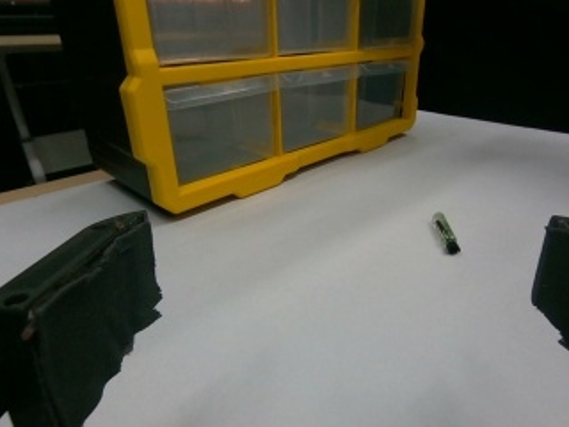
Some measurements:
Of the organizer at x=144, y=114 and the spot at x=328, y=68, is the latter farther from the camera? yes
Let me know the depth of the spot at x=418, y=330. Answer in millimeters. 204 millimeters
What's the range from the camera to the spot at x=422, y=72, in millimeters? 717 millimeters
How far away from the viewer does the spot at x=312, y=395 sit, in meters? 0.172 meters
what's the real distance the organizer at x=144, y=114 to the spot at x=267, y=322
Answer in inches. 6.8 inches
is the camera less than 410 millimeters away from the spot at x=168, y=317 yes
